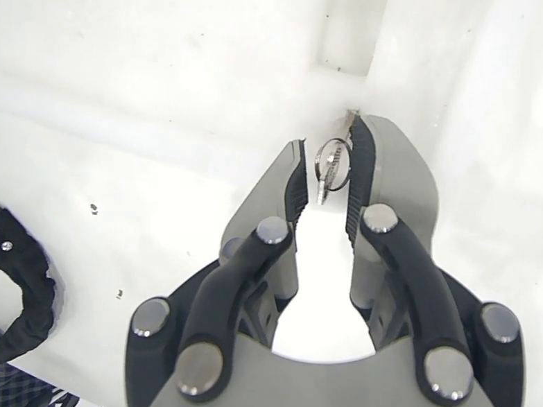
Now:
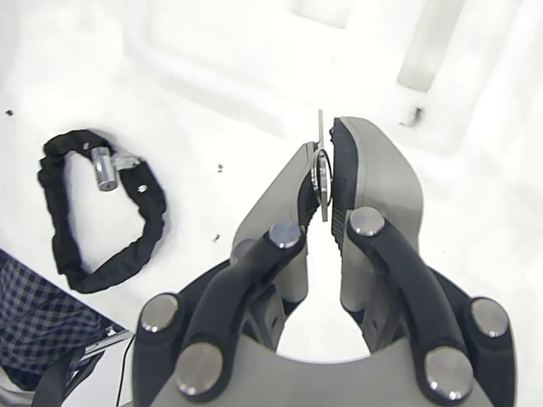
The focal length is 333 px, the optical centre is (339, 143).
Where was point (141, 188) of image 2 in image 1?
[6, 246]
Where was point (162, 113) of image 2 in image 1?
[3, 143]
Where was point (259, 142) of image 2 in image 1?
[138, 171]
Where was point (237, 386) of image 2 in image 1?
on the gripper
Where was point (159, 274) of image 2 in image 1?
[74, 335]
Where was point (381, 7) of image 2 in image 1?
out of view
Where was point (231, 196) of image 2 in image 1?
[125, 244]
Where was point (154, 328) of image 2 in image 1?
on the gripper
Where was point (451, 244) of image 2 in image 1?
hidden
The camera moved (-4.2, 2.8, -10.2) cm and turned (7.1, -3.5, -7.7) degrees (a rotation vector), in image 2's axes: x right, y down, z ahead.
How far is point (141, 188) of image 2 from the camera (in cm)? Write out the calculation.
In image 1: (6, 246)
Lens distortion: too large to triangulate
Depth by eye: about 35.0 cm
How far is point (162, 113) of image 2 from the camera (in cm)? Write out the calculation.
In image 1: (3, 143)
Lens distortion: too large to triangulate
Depth by eye: about 34.0 cm
